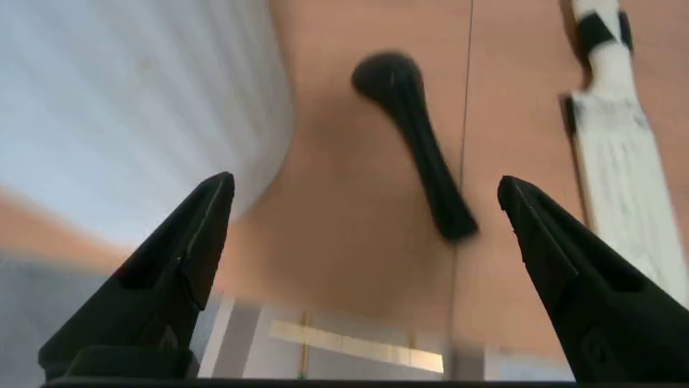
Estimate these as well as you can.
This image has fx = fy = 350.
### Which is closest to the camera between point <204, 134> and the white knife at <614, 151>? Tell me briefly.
point <204, 134>

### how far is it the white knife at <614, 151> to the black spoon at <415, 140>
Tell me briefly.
Around 14.0 centimetres, point to point.

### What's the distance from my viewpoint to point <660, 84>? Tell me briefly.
Estimated at 29.0 centimetres.

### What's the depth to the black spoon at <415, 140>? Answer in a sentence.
It's roughly 25.1 centimetres from the lens.

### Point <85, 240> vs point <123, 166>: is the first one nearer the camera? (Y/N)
N

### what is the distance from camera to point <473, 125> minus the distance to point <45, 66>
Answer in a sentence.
Depth difference is 17.5 centimetres.

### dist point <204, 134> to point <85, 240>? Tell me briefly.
Around 13.3 centimetres.

